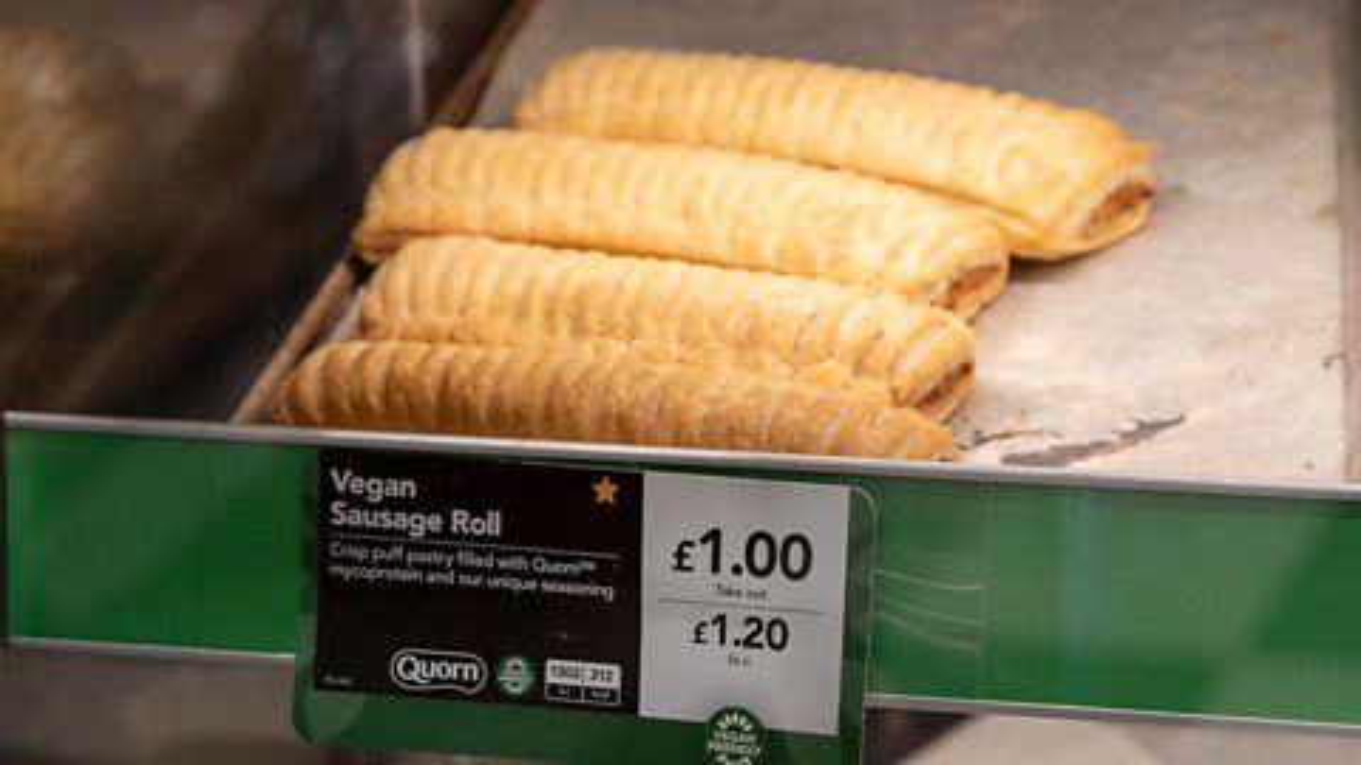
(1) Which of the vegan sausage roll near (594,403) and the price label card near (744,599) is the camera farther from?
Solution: The vegan sausage roll is more distant.
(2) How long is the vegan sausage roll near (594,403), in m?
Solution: That's around 0.158 metres.
